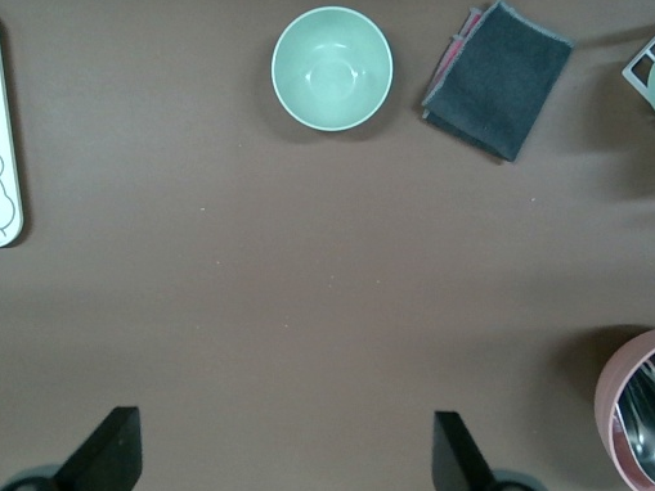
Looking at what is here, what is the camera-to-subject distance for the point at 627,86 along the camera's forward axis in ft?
1.780

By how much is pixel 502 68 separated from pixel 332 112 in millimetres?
186

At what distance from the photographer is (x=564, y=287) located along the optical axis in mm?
572

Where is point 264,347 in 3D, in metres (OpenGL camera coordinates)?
(-0.074, -0.120, -0.585)

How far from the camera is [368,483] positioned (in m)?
0.605

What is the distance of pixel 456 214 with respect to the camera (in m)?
0.563

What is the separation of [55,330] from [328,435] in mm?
347

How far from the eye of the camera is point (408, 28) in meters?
0.538

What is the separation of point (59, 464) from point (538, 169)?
2.189 ft

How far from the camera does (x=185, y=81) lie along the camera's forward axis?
0.548 m

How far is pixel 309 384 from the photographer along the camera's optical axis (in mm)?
590

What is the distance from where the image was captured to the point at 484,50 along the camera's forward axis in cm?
52.5

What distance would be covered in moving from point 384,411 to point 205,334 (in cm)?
23.0

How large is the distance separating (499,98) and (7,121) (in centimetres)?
54.5

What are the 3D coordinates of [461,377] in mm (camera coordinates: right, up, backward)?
(157, -155, -587)

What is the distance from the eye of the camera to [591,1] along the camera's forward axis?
0.532 m

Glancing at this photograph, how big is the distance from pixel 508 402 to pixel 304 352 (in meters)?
0.249

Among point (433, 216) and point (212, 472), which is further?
point (212, 472)

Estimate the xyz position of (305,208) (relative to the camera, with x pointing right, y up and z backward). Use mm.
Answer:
(-25, 41, -564)

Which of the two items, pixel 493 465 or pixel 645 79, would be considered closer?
pixel 645 79

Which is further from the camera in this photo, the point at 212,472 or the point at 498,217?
the point at 212,472
